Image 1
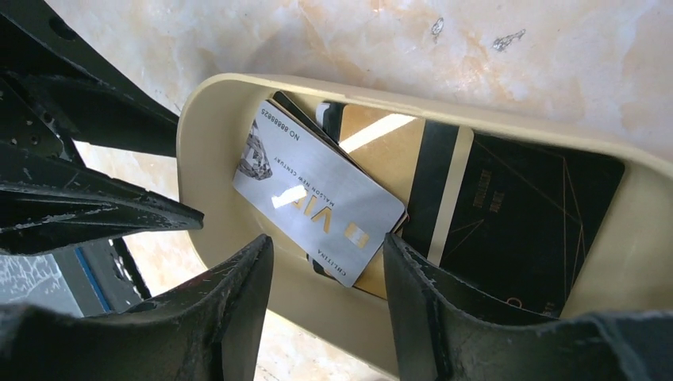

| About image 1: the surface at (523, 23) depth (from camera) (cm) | 11.6 |
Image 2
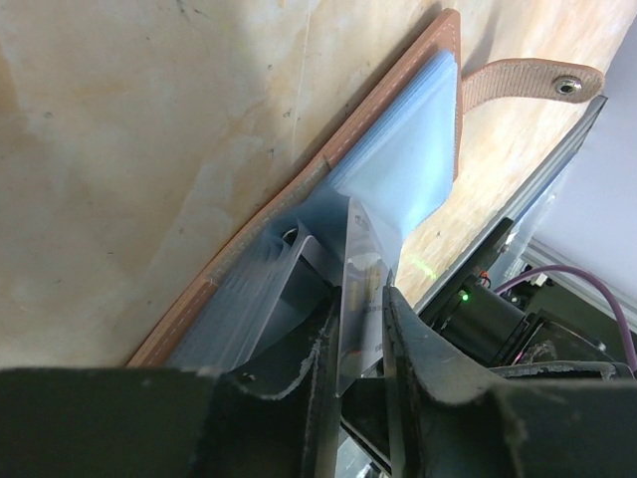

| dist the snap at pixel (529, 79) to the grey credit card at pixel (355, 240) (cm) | 9.8 |
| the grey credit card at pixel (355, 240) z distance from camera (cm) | 12.5 |
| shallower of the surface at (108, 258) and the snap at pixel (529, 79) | surface at (108, 258) |
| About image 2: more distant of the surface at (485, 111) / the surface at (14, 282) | surface at (485, 111) |
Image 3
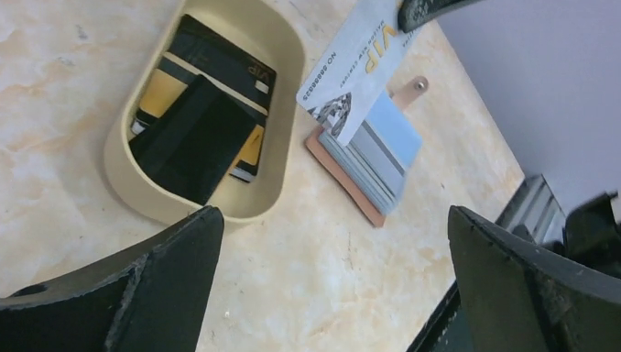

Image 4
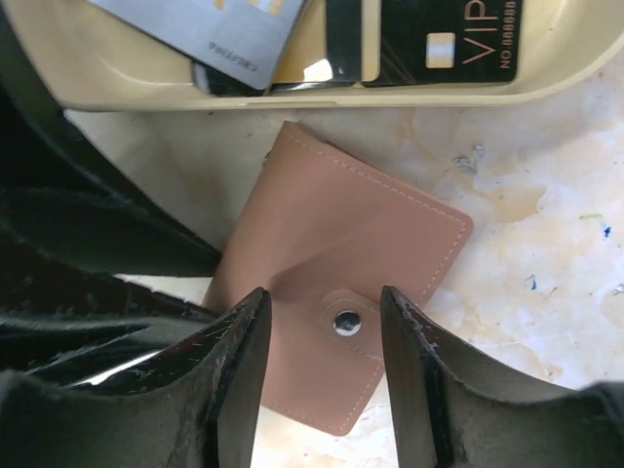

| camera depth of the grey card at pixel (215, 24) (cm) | 14.1 |
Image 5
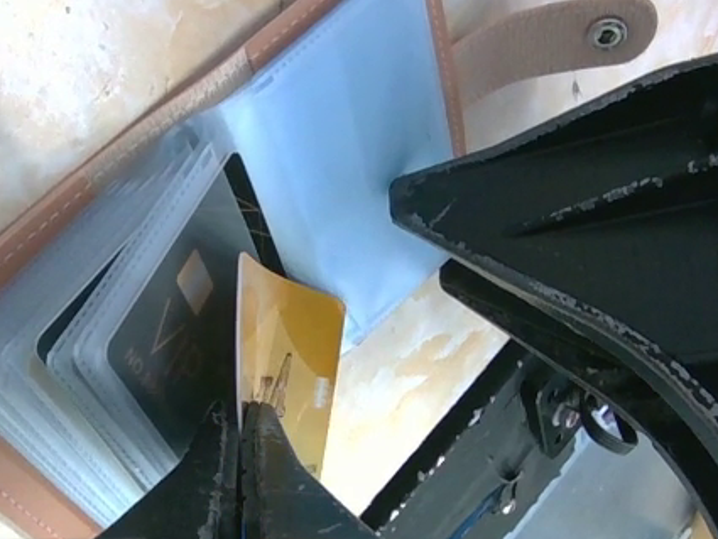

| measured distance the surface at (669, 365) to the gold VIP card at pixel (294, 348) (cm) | 7.6 |
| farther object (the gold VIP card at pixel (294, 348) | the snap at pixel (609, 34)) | snap |
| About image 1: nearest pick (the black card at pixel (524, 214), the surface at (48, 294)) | black card at pixel (524, 214) |
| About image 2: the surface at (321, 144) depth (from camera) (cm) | 11.8 |
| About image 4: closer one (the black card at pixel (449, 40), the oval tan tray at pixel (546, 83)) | oval tan tray |
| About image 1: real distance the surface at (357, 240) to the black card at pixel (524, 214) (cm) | 6.8 |
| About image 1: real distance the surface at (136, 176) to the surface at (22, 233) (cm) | 11.1 |
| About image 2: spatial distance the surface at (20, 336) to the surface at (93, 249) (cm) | 2.0 |
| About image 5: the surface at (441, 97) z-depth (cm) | 20.1 |
